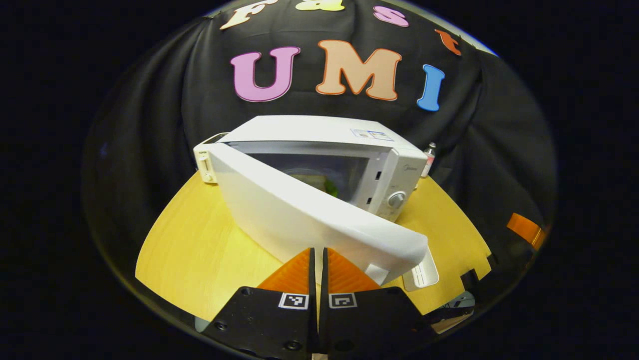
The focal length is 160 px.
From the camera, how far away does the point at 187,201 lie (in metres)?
0.406

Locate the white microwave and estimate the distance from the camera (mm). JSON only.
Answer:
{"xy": [319, 131], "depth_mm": 292}

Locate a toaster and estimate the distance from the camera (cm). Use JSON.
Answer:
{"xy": [203, 165], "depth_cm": 45.9}

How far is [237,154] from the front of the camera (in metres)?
0.205

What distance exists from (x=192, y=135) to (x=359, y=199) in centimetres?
84.4

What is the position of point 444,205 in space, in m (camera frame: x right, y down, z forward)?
(0.467, 0.098, 0.464)

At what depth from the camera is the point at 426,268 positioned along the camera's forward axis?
249 mm

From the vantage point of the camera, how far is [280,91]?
54.6 centimetres

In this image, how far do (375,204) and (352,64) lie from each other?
58.2 cm

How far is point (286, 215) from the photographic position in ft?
0.513

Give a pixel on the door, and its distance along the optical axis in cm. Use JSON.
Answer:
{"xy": [313, 213], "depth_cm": 13.1}

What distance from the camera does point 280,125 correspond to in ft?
1.051

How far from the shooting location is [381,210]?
13.02 inches

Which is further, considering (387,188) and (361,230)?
(387,188)

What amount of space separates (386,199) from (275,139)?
0.812 feet

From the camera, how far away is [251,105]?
23.09 inches

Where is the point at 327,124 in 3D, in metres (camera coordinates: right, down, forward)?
(0.016, -0.153, 0.345)

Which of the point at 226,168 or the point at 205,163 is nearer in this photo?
the point at 226,168

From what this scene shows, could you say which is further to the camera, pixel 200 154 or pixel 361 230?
pixel 200 154

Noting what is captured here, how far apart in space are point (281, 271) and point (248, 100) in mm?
737

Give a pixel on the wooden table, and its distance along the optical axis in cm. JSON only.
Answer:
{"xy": [199, 250], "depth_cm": 27.5}
